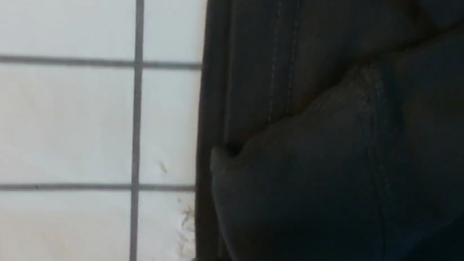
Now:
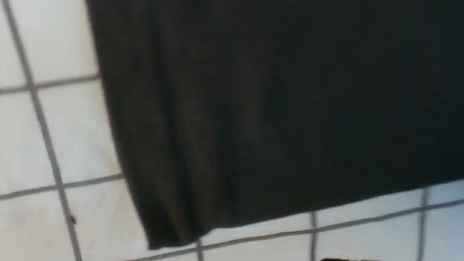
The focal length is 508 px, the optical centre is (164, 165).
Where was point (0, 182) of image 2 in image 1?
out of view
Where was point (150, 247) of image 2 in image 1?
out of view
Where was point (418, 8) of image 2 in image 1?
out of view
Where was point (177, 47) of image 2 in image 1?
out of view
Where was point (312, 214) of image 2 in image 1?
out of view
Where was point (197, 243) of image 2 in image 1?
out of view
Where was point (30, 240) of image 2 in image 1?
out of view
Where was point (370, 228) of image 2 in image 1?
out of view
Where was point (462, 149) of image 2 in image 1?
out of view
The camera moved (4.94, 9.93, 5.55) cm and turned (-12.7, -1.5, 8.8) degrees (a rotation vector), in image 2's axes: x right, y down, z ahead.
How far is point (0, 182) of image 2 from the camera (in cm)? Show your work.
In image 1: out of view, so can't triangulate
Depth ≈ 18.6 cm
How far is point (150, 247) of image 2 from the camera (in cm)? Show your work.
In image 1: out of view, so can't triangulate
Depth ≈ 20.8 cm
